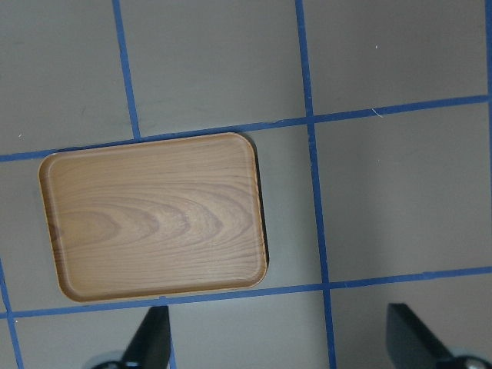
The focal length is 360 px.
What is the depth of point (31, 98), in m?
0.503
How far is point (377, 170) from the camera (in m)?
0.496
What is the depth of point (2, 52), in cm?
49.6
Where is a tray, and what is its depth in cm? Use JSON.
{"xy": [152, 218], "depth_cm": 51.7}
